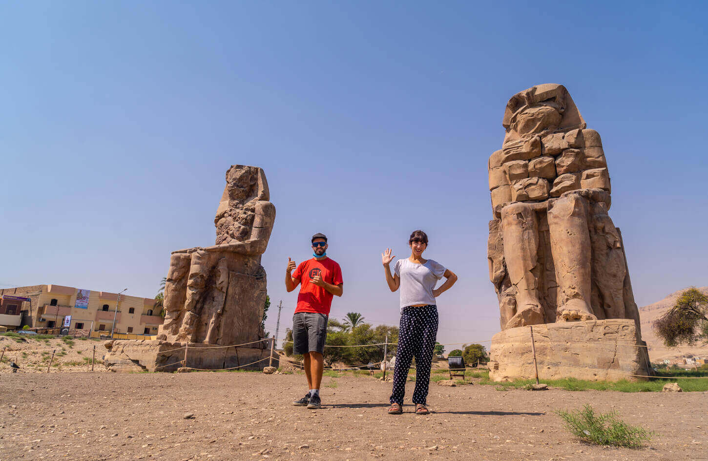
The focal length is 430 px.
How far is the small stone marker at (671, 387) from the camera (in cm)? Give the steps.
Edge pixels: (662, 389), (682, 389)
True size parallel to the image plane ≈ 24.3 cm
Apparent size = 682 - 662 = 20 px
Distance from the camera = focal length · true size / apparent size = 430 · 24.3 / 20 = 522.5 cm
